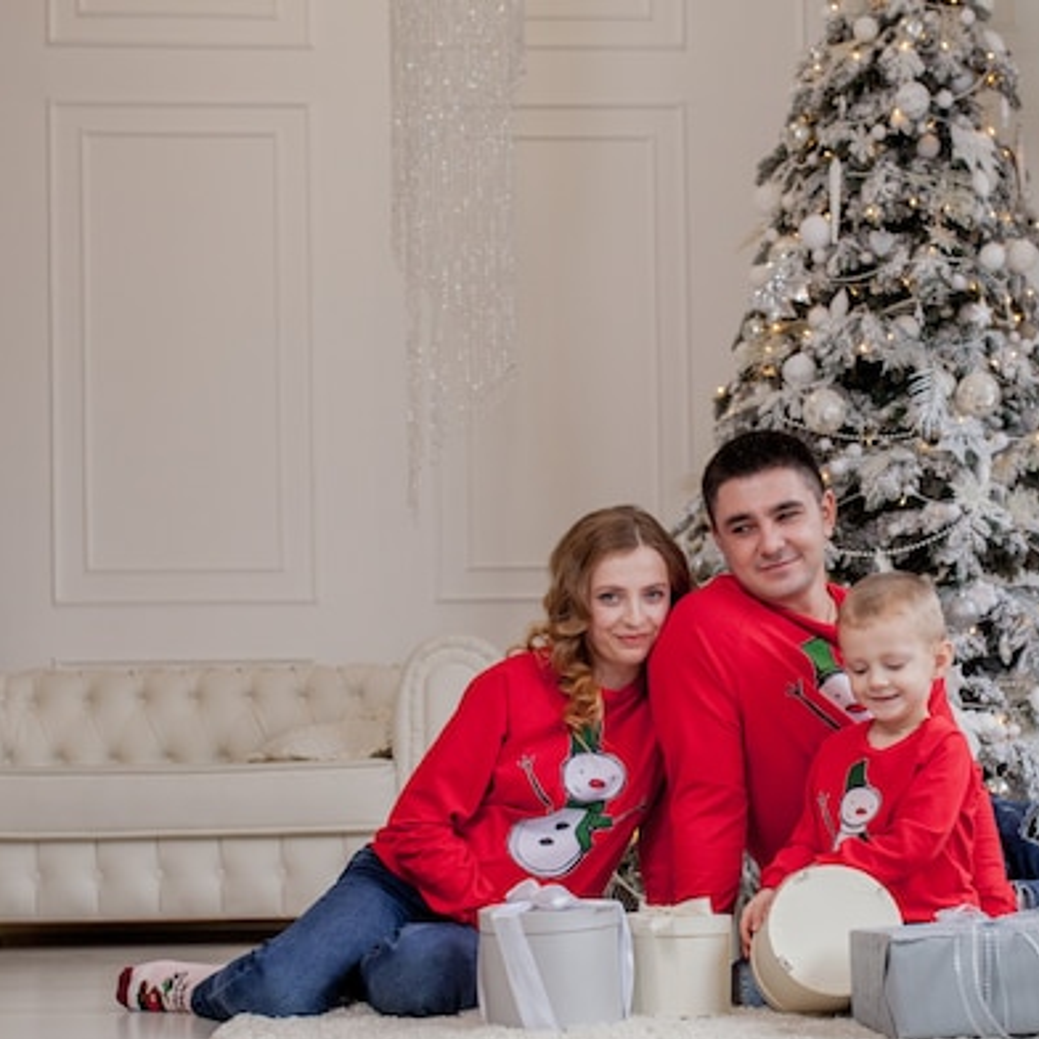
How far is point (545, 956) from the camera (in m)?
2.916
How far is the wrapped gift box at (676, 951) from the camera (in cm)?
303.7
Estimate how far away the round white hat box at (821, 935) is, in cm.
301.2
